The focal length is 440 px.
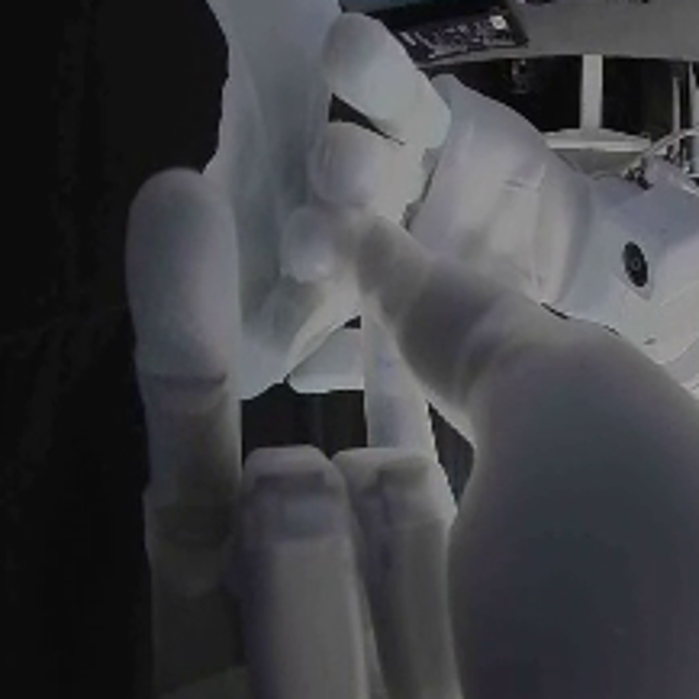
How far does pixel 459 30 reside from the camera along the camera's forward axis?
0.500 m

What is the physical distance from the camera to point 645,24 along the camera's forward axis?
0.423 m

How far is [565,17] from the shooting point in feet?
1.528

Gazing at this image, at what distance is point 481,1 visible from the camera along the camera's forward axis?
0.452m
